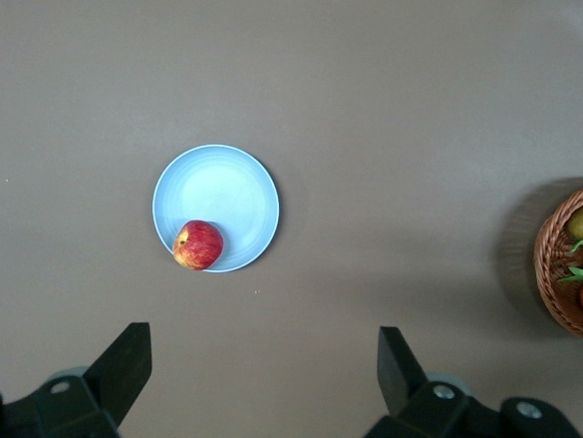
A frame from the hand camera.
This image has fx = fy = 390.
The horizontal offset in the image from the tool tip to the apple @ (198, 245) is 5 inches to the left.
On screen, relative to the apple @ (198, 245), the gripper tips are lower.
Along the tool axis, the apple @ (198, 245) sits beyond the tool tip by 16 inches.
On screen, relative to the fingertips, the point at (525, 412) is lower.
